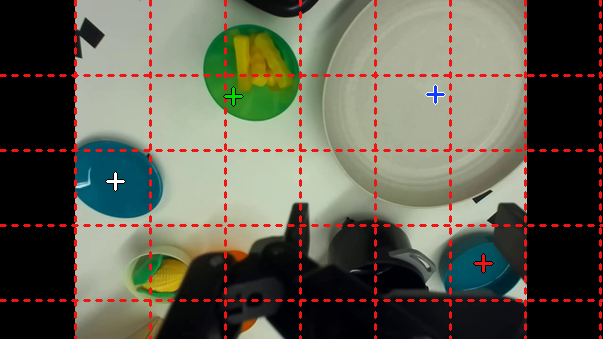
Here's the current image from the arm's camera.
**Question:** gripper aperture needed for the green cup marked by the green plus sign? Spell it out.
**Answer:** eight centimetres

